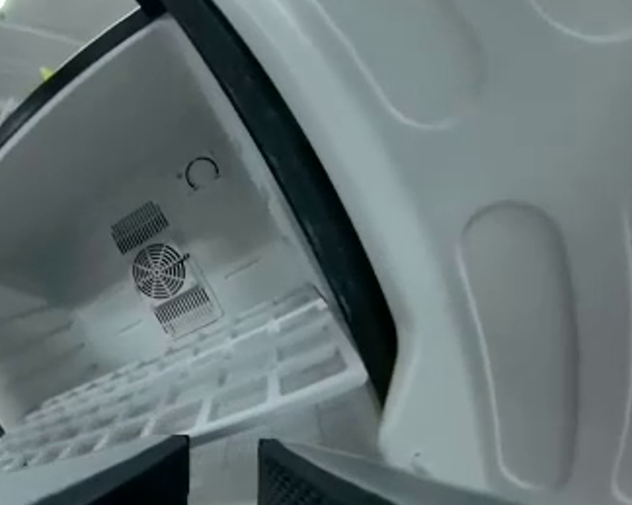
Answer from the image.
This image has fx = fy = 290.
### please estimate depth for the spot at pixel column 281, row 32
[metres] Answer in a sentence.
The distance from the camera to the spot at pixel column 281, row 32 is 0.109m.

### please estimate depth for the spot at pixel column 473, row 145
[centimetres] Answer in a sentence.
The spot at pixel column 473, row 145 appears at a camera distance of 10.1cm.

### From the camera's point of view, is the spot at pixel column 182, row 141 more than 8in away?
yes

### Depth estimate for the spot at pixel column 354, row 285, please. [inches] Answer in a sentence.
From the lens, the spot at pixel column 354, row 285 is about 5.5in away.

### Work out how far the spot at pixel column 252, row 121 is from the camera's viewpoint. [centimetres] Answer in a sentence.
From the lens, the spot at pixel column 252, row 121 is about 13.5cm away.

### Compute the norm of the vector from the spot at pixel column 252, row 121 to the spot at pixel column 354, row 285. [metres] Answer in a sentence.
The straight-line distance between the spot at pixel column 252, row 121 and the spot at pixel column 354, row 285 is 0.091m.

